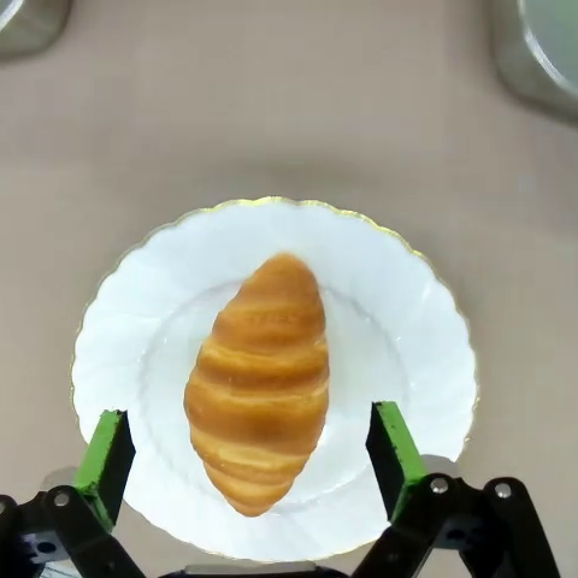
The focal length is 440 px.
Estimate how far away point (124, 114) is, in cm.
20.8
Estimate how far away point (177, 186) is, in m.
0.21
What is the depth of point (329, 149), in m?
0.20
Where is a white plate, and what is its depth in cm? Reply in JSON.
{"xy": [389, 307], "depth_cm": 20.0}
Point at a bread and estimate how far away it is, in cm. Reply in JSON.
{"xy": [260, 373], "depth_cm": 18.6}
